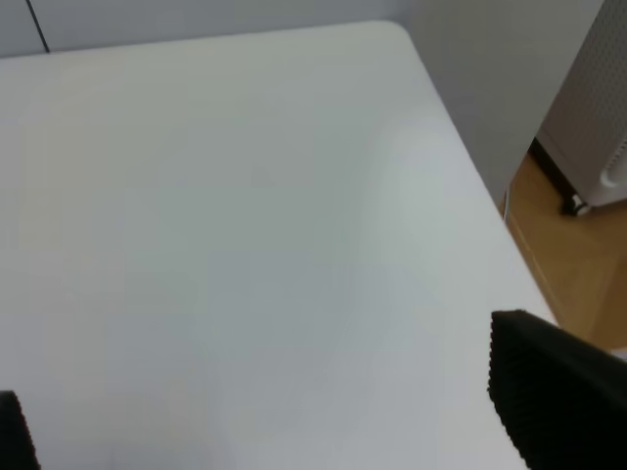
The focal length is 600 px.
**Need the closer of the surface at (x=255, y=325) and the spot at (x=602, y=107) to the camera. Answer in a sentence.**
Comparing the surface at (x=255, y=325) and the spot at (x=602, y=107), the smaller distance from the camera belongs to the surface at (x=255, y=325).

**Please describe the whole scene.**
A smooth, pale, empty surface fills most of the view, with dark gripper parts poking in at the bottom corners. Beyond its right edge there is a brown floor and part of a grey object with a textured panel.

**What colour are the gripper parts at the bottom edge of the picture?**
Black

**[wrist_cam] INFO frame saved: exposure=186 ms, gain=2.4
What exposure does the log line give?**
The log line gives an exposure of 186 ms.

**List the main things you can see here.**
Pale flat surface, brown floor, grey object with a textured panel, black gripper parts

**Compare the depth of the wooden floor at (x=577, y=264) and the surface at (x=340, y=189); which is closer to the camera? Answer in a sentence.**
Between the wooden floor at (x=577, y=264) and the surface at (x=340, y=189), the one closer to the camera is the surface at (x=340, y=189).

